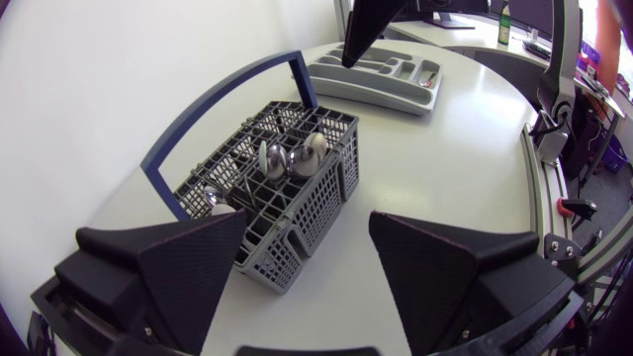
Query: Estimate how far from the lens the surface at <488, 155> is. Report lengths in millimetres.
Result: 321
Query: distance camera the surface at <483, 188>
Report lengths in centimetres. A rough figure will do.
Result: 28
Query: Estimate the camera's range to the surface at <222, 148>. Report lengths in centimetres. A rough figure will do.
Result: 28
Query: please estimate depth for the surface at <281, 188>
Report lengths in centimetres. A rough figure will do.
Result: 21
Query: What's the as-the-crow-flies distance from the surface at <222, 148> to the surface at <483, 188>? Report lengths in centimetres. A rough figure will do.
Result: 40
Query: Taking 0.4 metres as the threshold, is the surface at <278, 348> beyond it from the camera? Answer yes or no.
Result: no
